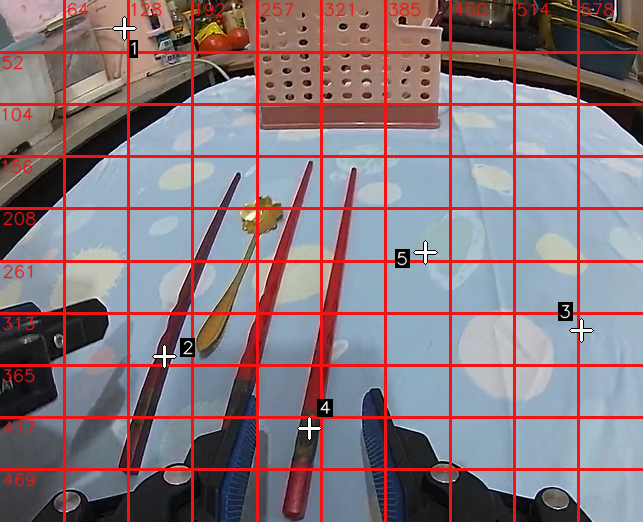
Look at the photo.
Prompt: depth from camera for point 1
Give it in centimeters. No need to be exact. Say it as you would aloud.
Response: sixty-four centimetres

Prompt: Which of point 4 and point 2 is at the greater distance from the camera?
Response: point 2

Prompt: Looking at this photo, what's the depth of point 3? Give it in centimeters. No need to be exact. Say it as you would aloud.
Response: fifteen centimetres

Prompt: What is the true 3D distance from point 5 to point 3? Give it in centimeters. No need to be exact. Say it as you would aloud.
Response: ten centimetres

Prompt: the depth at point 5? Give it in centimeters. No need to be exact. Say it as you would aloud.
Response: twenty-one centimetres

